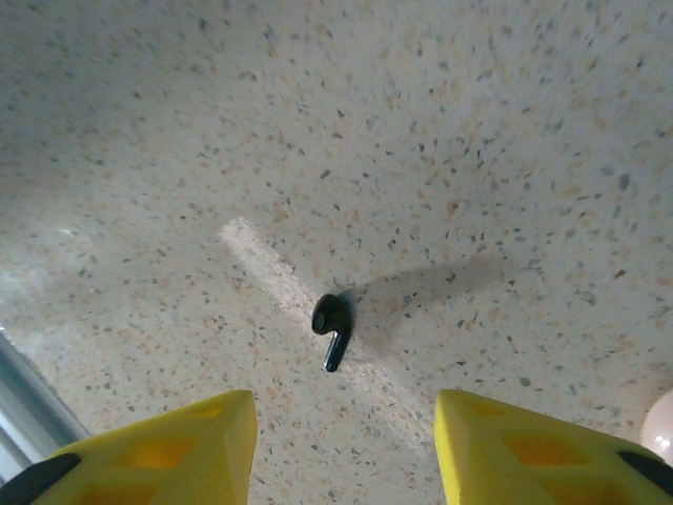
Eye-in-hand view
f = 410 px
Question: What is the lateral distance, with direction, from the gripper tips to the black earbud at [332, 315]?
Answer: Left: 0.4 cm

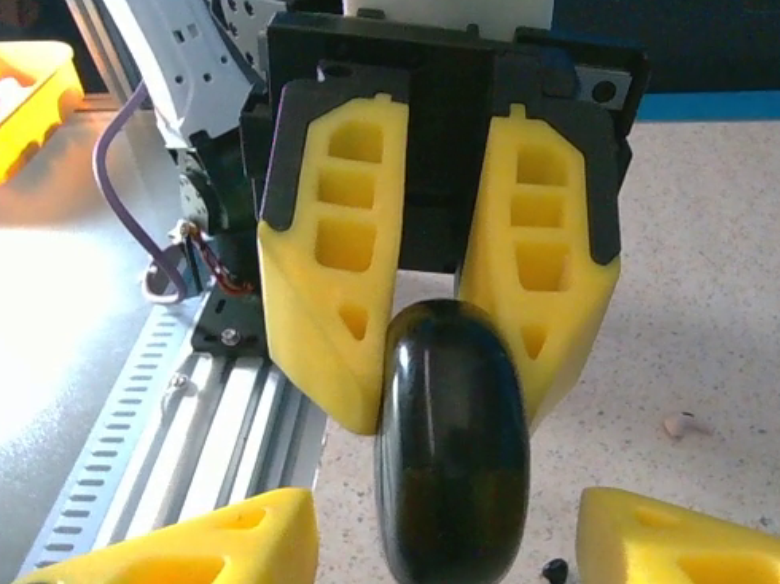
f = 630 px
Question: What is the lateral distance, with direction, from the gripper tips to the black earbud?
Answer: Right: 6.6 cm

